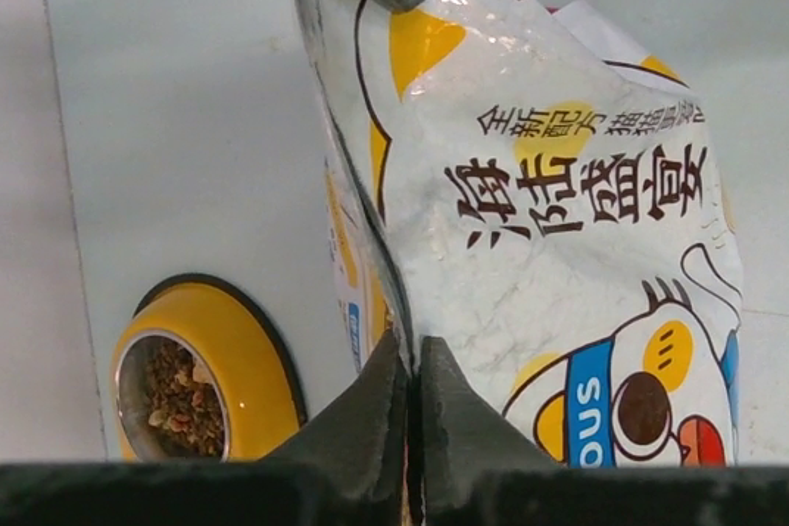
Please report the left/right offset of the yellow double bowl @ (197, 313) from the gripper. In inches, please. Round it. left 7
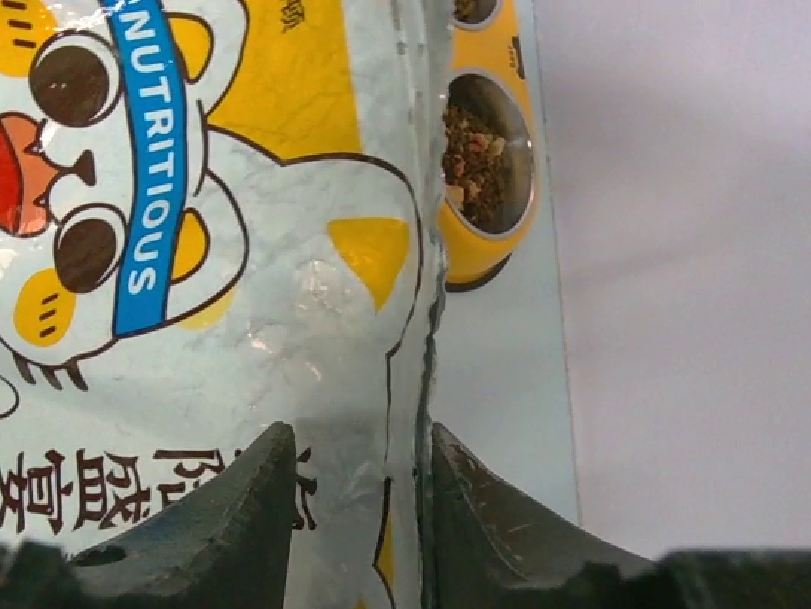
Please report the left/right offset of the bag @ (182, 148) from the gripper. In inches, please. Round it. left 2
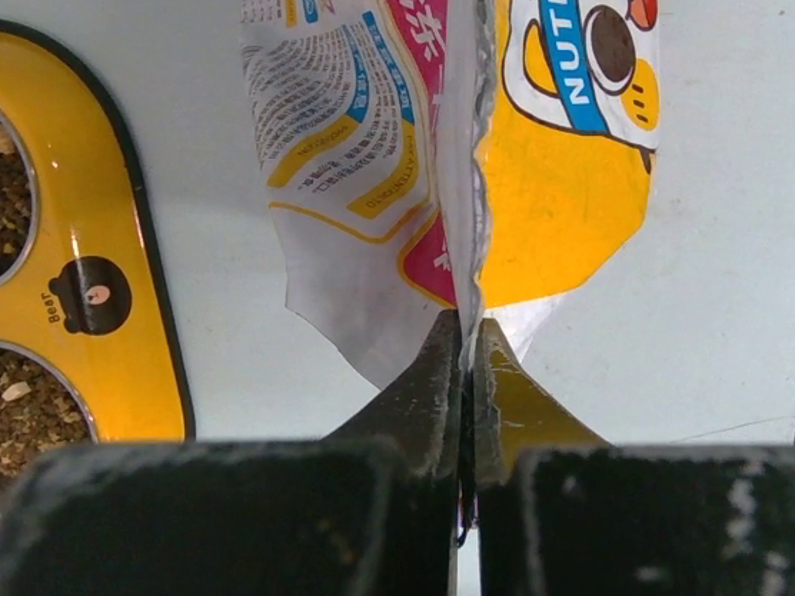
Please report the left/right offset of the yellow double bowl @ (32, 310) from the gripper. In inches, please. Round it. left 11
